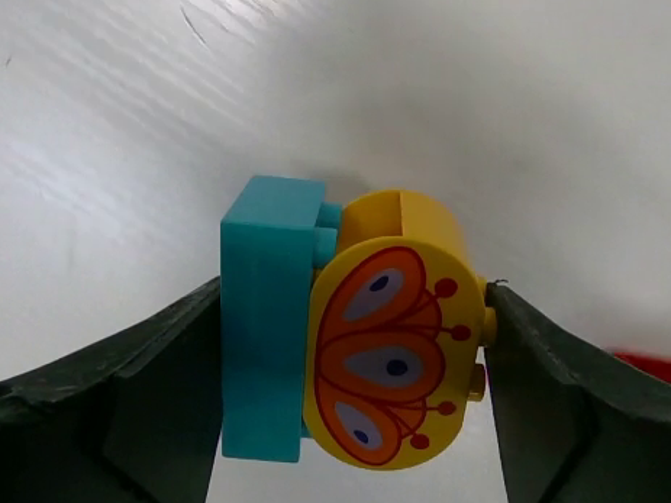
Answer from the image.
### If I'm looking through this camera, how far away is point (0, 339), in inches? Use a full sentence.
The z-distance from the camera to point (0, 339) is 8.1 inches.

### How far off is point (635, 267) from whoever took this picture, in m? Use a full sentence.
From the viewpoint of this photo, point (635, 267) is 0.199 meters away.

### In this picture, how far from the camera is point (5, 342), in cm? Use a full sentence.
The camera sees point (5, 342) at a depth of 20.7 centimeters.

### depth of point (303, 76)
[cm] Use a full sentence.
Looking through the camera, point (303, 76) is about 17.5 centimeters away.

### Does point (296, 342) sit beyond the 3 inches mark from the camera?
yes

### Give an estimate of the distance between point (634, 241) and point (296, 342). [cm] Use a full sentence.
Going straight from point (634, 241) to point (296, 342) covers 13.6 centimeters.

